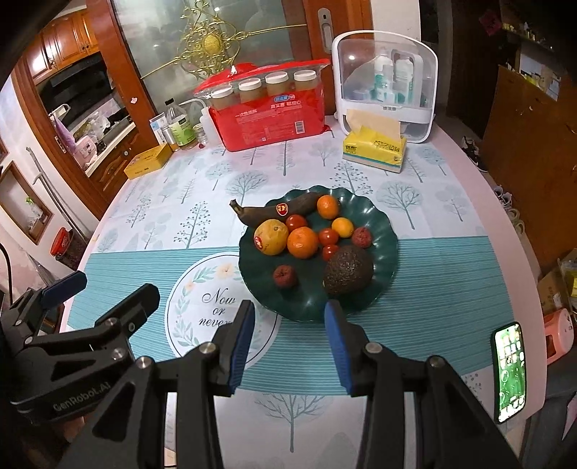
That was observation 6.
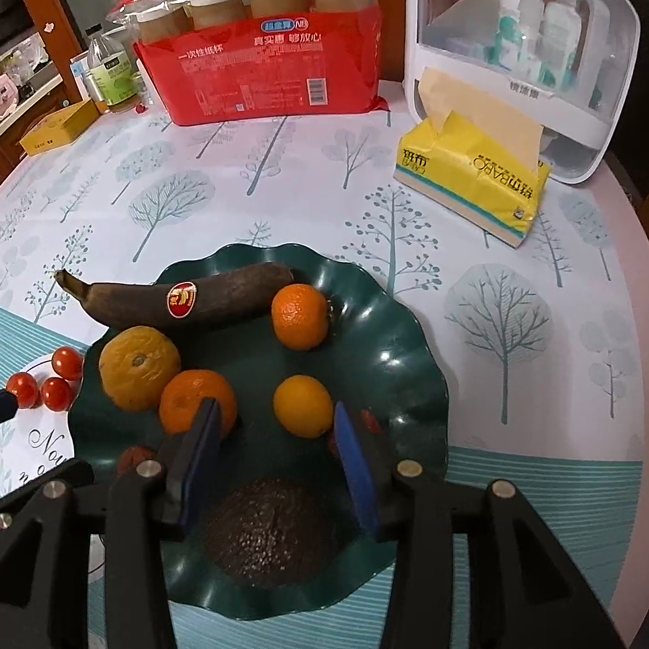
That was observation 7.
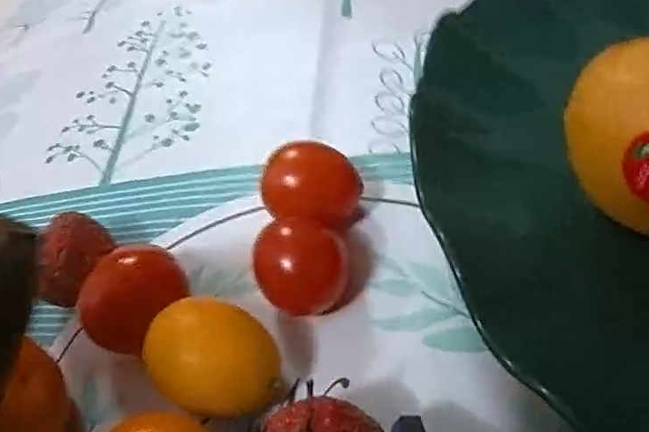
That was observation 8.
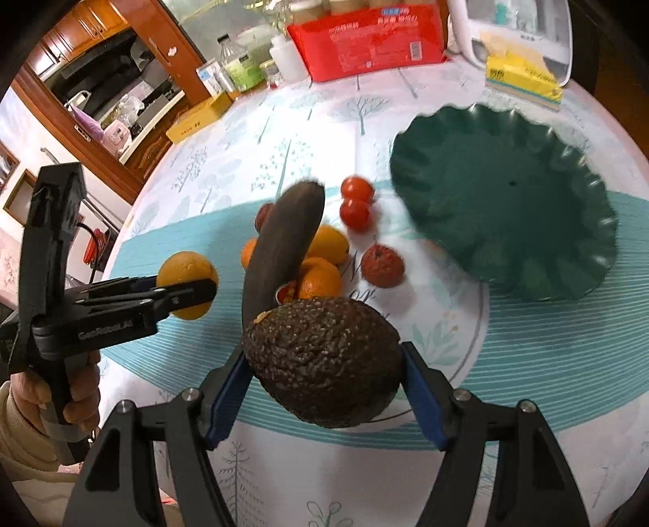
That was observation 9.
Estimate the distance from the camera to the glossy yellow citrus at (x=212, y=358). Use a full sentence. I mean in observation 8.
The z-distance from the camera to the glossy yellow citrus at (x=212, y=358) is 0.128 m.

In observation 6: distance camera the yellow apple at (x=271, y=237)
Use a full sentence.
The estimated depth of the yellow apple at (x=271, y=237) from the camera is 0.310 m.

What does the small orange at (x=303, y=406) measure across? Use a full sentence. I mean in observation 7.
Width-wise, the small orange at (x=303, y=406) comes in at 0.031 m.

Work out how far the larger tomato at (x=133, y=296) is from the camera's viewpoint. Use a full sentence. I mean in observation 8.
The distance from the camera to the larger tomato at (x=133, y=296) is 0.145 m.

